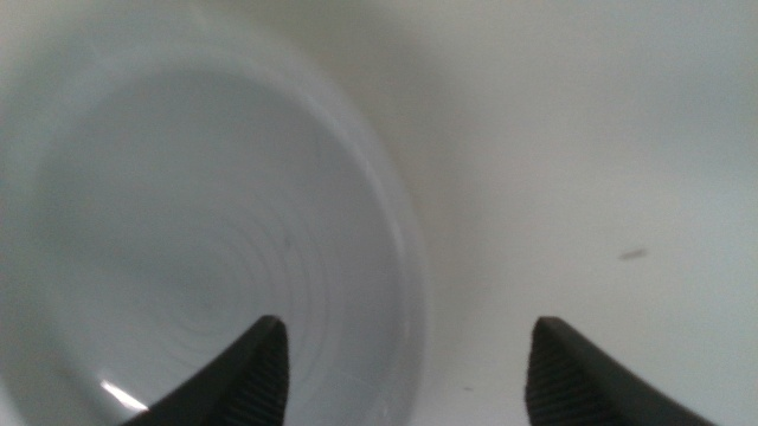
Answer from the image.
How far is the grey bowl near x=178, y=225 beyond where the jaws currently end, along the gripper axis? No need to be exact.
About 8 cm.
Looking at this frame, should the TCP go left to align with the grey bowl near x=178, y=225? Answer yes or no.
Yes.
